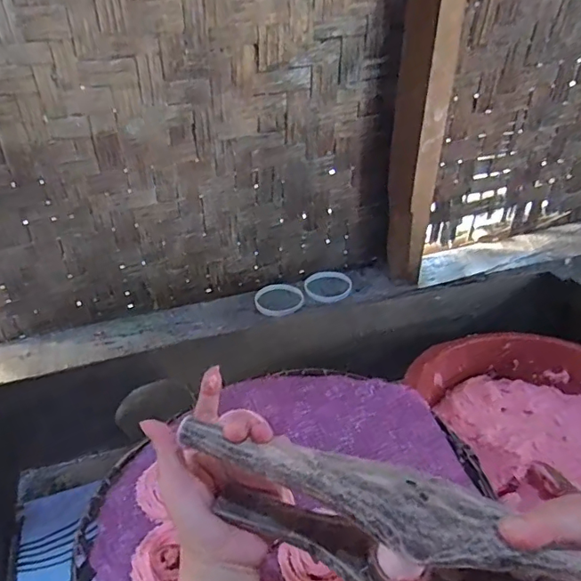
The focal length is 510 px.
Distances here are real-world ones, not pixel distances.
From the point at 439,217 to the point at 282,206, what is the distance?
13.72 inches

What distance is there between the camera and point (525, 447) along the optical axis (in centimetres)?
66.4

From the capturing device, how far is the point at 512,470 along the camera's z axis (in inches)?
25.39

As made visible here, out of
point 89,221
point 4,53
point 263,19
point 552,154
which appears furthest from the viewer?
point 552,154

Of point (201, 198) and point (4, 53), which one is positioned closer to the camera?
point (4, 53)

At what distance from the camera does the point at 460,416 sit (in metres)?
0.715

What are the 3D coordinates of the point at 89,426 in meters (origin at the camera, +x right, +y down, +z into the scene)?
(-0.309, 0.209, 0.771)

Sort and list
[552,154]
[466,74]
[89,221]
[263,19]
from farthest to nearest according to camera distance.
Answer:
[552,154]
[466,74]
[89,221]
[263,19]

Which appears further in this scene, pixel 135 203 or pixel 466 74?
pixel 466 74

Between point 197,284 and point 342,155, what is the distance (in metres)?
0.340

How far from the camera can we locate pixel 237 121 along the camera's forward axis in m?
0.760

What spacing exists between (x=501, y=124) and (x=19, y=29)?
0.785m

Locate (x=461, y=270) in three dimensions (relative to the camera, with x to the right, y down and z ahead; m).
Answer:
(0.332, -0.039, 1.000)

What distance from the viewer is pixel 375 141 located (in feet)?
2.840

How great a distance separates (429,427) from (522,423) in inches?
9.65

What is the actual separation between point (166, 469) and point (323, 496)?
11.3 cm

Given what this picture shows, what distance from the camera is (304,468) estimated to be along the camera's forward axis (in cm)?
32.8

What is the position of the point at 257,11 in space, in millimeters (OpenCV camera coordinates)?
(-44, -370, 680)

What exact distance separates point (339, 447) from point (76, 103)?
552 mm

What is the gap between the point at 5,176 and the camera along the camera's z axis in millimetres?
704

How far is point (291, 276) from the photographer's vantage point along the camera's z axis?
98.4cm

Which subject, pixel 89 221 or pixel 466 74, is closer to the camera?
pixel 89 221

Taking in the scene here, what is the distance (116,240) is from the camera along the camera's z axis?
0.816m
